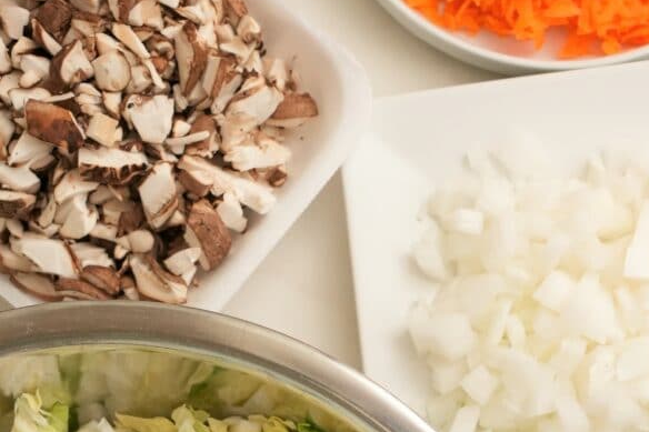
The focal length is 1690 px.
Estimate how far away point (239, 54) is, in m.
0.535
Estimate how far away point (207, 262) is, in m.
0.538
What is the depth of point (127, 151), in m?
0.521
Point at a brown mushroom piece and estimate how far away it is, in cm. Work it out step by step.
Position in the image: (208, 233)
Opposite edges: (198, 200), (218, 265)
Size in the image = sqrt((218 - 198)^2 + (265 - 200)^2) = 68 px
Real size ≈ 2.2 cm
Distance = focal length * real size / size in the image = 1690 * 2.2 / 68 = 54.7 cm
